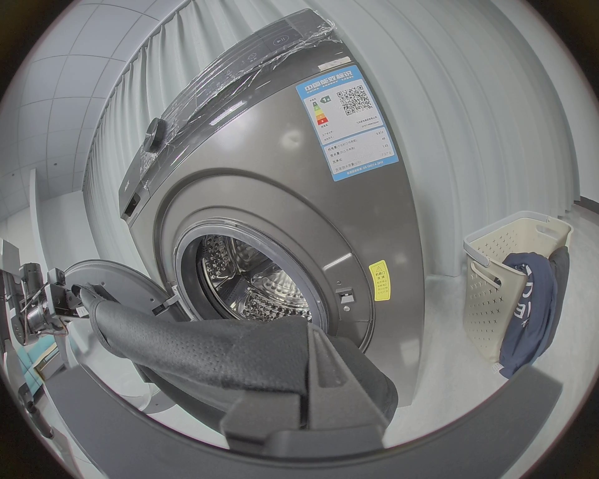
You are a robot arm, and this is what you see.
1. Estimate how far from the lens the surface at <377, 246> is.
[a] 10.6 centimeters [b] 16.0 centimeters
[b] 16.0 centimeters
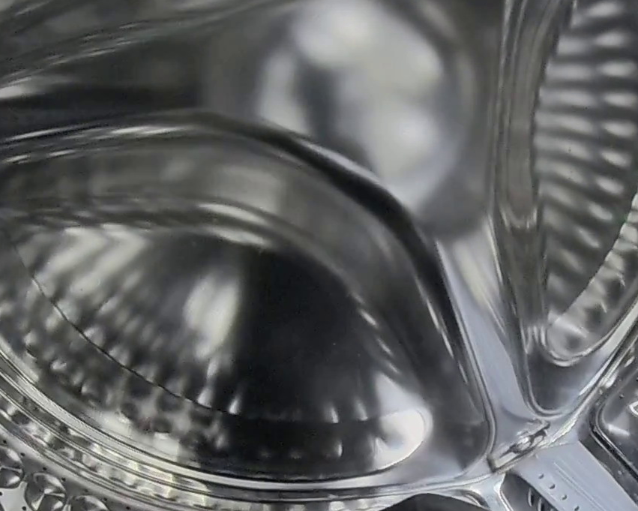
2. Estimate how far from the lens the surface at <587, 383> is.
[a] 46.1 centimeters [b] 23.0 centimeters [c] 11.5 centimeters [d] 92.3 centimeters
[b] 23.0 centimeters
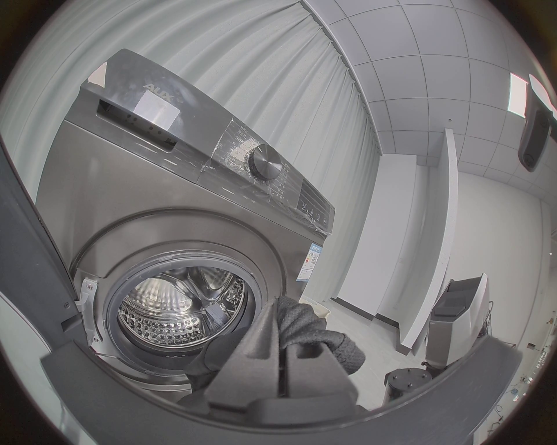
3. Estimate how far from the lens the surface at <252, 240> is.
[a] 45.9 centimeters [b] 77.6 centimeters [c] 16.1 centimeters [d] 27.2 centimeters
[d] 27.2 centimeters
